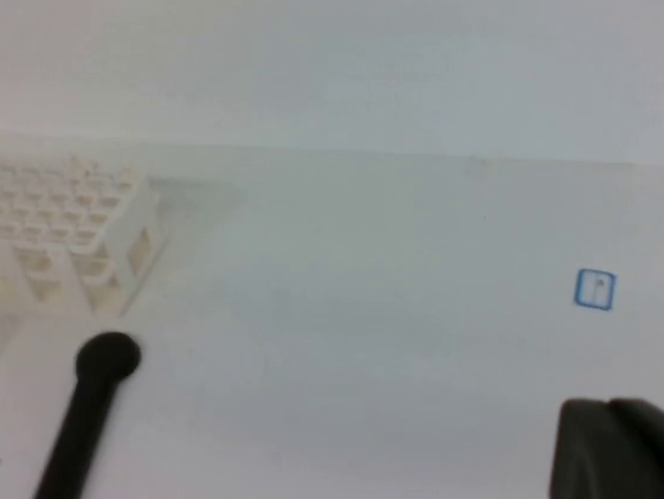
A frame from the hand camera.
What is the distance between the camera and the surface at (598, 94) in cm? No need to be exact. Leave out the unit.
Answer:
57
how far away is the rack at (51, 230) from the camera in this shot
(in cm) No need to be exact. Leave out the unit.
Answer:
47
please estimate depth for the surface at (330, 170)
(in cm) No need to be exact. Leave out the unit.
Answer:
61
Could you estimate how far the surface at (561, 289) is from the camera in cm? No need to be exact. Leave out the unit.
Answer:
51
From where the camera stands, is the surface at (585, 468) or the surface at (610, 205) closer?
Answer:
surface at (585, 468)
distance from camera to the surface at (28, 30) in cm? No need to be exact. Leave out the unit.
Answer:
59
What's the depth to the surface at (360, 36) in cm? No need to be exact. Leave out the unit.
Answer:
56
